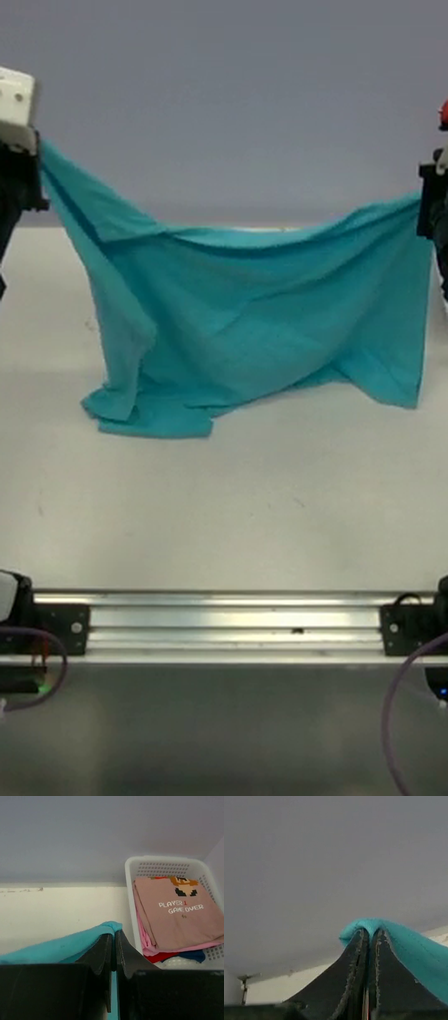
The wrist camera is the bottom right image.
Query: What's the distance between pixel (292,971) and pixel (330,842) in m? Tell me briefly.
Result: Pixel (292,971) and pixel (330,842) are 0.331 meters apart.
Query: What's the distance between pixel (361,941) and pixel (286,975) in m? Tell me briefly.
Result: Pixel (361,941) and pixel (286,975) are 0.634 meters apart.
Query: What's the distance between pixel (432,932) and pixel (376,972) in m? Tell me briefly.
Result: Pixel (432,932) and pixel (376,972) are 0.610 meters apart.
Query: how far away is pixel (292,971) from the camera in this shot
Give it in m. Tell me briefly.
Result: The camera depth at pixel (292,971) is 0.741 meters.
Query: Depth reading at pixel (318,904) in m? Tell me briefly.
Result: From the lens, pixel (318,904) is about 0.617 meters away.
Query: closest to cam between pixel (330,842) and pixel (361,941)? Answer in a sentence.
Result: In this photo, of pixel (330,842) and pixel (361,941), the one closer to the camera is pixel (361,941).
